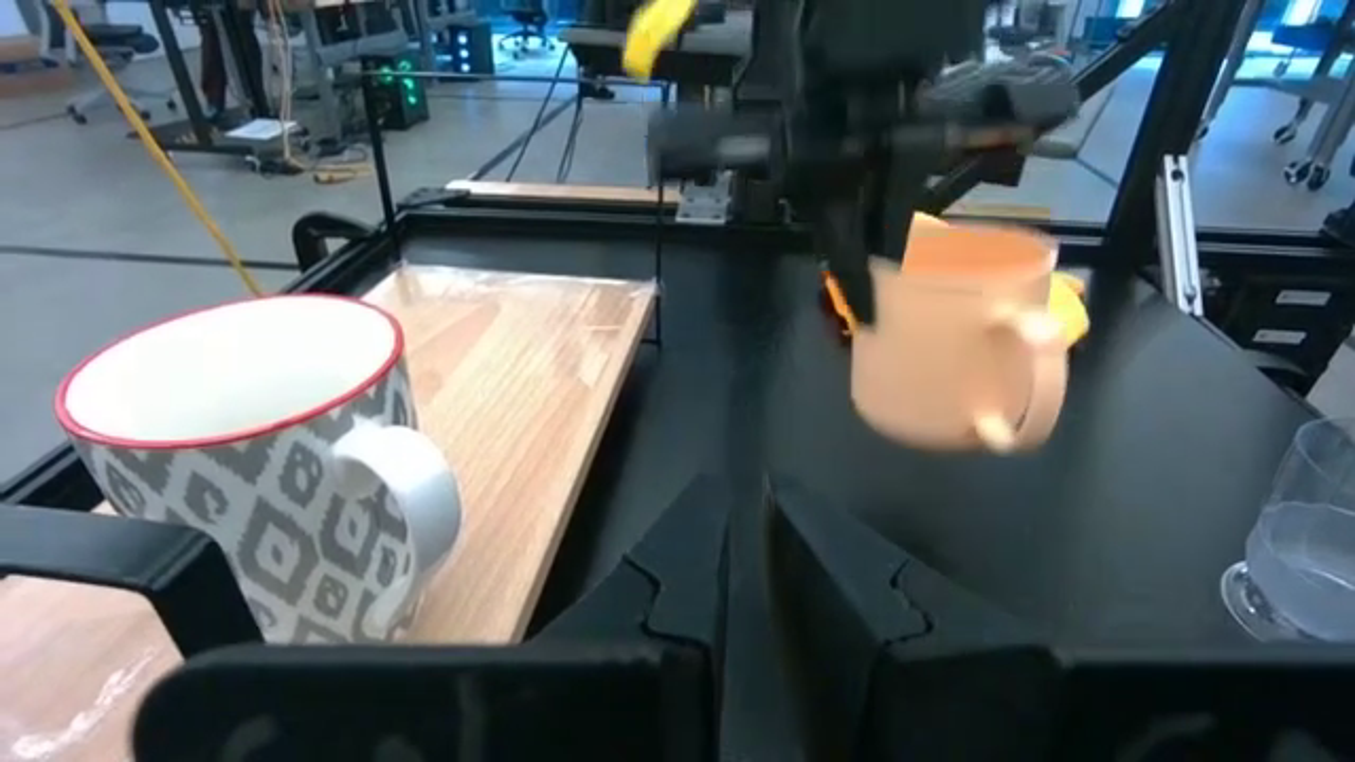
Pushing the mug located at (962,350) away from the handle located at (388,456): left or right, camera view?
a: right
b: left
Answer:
a
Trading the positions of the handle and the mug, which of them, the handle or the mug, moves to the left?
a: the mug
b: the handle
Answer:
a
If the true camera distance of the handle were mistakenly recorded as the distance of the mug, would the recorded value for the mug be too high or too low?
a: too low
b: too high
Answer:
a
